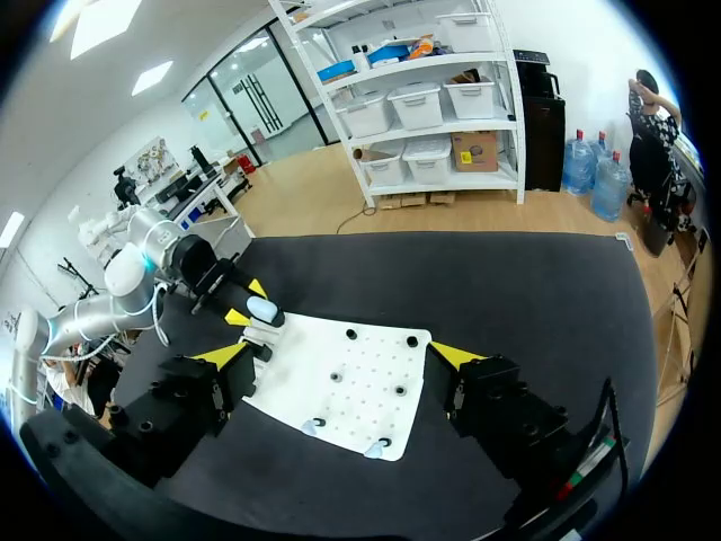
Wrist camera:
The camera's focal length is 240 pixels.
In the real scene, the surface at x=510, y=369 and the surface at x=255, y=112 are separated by 4408 millimetres, point to point.
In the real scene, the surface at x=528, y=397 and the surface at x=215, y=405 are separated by 104 millimetres, point to point.
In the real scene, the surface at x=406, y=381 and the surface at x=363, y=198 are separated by 1876 millimetres, point to point.
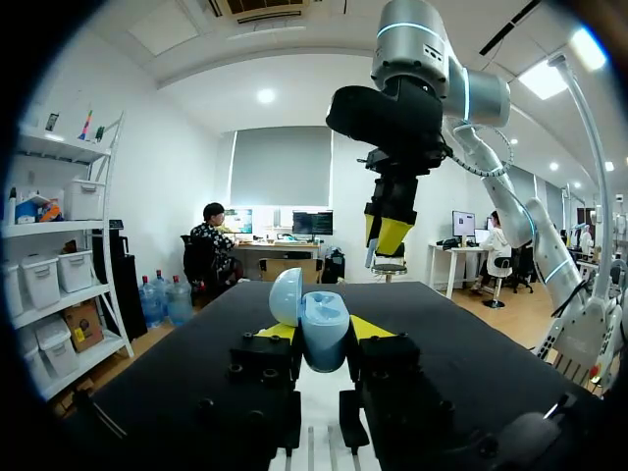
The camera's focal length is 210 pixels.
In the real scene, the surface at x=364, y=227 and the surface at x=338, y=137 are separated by 1403 millimetres, point to point.
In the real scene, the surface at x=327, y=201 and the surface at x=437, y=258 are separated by 1778 millimetres, point to point.
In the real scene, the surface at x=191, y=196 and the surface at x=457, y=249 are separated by 3399 millimetres, point to point.
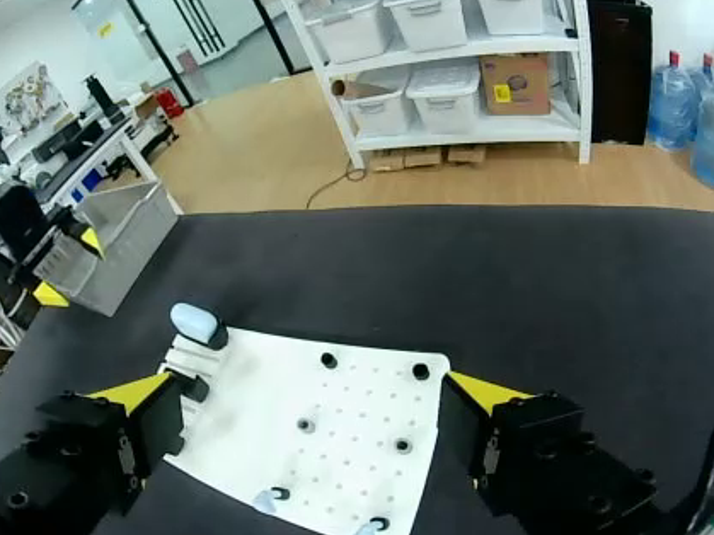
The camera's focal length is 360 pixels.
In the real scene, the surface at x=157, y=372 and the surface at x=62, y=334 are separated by 304 millimetres, point to point.
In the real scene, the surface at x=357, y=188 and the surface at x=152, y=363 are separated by 1484 millimetres, point to point.
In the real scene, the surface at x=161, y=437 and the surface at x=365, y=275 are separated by 295 millimetres, point to point.
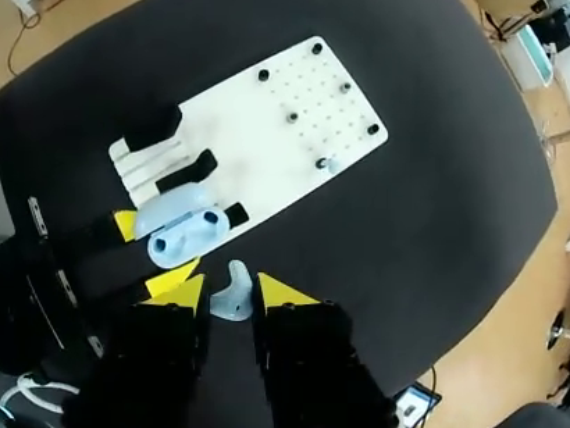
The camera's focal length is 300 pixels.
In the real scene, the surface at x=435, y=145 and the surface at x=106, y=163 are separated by 423 millimetres, point to point.
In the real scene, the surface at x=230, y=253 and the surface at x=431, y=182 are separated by 273 millimetres, point to point.
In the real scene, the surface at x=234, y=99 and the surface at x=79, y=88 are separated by 205 millimetres, point to point.
